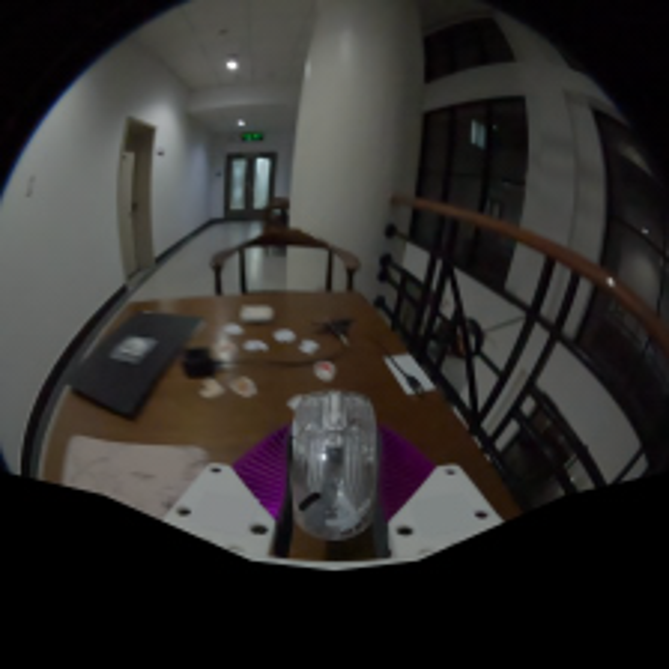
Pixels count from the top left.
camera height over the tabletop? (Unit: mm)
288 mm
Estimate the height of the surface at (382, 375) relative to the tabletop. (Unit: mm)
0 mm
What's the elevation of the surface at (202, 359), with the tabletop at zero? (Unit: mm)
30 mm
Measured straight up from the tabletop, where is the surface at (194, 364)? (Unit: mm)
24 mm
